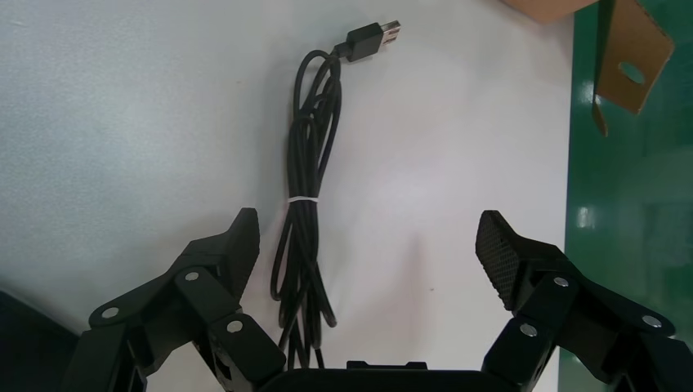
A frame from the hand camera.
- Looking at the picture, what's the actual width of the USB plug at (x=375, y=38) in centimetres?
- Maybe 1.6 cm.
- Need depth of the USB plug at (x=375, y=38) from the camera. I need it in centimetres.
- Somewhere near 18.0 cm.
